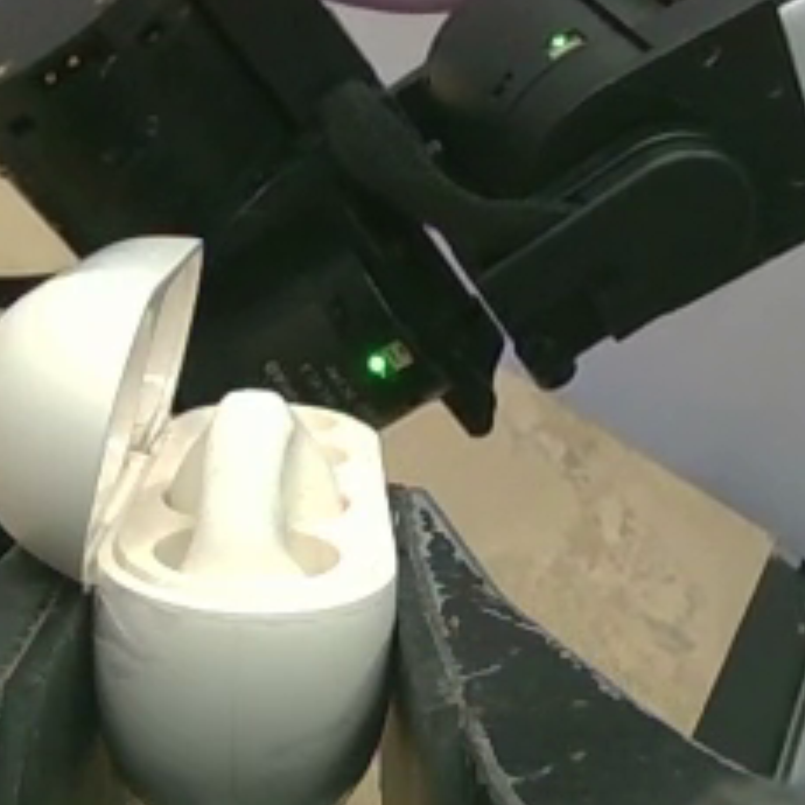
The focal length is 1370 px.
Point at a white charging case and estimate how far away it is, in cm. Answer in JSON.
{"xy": [229, 540], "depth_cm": 10.6}
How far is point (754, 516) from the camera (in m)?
0.77
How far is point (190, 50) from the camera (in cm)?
24.9
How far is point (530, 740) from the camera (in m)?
0.08
